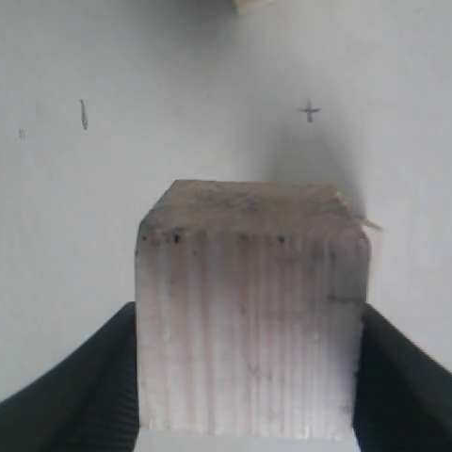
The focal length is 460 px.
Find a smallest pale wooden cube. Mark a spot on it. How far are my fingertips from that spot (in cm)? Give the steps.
Where the fingertips would meet: at (243, 330), depth ≈ 12.0 cm
Smallest pale wooden cube: at (251, 270), depth ≈ 8.9 cm
Ahead = object depth − fingertip depth = 8.9 − 12.0 = -3.1 cm
Right of the fingertips ≈ 0.2 cm
Down from the fingertips ≈ -2.0 cm
Distance = √(ahead² + right² + down²) = √((-3.1)² + 0.2² + (-2.0)²) = 3.7 cm
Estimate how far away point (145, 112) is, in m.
0.217
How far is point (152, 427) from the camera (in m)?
0.066
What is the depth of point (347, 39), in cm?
20.3
